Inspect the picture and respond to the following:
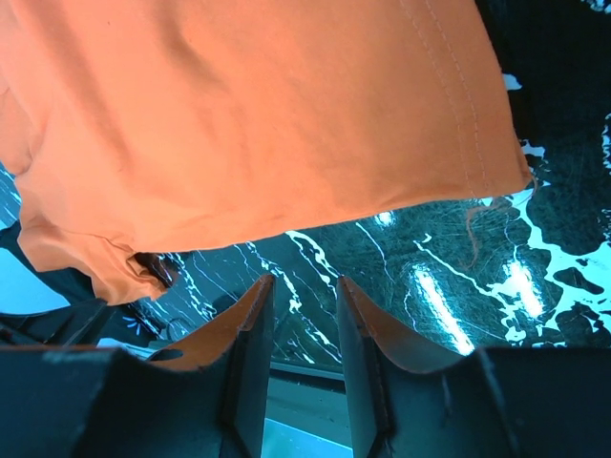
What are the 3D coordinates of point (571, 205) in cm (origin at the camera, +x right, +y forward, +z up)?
(9.5, 13.4, 1.0)

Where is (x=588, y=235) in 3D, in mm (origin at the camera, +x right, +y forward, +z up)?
(104, 137, -1)

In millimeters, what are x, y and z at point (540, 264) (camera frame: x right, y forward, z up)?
(98, 156, -13)

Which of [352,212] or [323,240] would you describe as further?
[323,240]

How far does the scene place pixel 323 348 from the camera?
0.320 meters

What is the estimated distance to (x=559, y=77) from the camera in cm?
11.1

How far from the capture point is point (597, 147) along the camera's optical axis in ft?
0.388

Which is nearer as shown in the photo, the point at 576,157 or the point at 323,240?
the point at 576,157

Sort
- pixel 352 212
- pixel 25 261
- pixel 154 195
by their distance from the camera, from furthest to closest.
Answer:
pixel 25 261 → pixel 154 195 → pixel 352 212

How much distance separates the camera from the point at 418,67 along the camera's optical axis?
127 mm

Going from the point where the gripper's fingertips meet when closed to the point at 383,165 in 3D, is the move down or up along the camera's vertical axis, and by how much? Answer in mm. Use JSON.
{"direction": "up", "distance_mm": 48}

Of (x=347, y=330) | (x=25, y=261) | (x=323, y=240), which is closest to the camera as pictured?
(x=347, y=330)

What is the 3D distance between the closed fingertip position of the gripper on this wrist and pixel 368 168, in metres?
0.058

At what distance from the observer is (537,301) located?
0.170m

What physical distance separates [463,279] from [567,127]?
87 mm

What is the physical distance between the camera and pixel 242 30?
0.147 m

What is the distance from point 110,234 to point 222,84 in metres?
0.268

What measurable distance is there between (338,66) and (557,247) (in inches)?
4.41

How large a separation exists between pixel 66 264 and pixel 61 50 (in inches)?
14.00

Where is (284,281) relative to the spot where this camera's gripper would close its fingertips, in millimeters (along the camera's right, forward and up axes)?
(-16, 130, -17)

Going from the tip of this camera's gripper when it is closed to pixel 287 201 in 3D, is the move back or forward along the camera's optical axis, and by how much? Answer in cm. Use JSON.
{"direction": "forward", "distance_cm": 5.9}

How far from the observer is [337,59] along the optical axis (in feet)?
0.465

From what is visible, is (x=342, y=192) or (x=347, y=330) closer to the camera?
(x=347, y=330)

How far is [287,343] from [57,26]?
287 millimetres

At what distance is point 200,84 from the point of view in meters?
0.176

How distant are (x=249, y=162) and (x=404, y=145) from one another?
0.295 feet

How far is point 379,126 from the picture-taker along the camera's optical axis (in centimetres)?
15.1
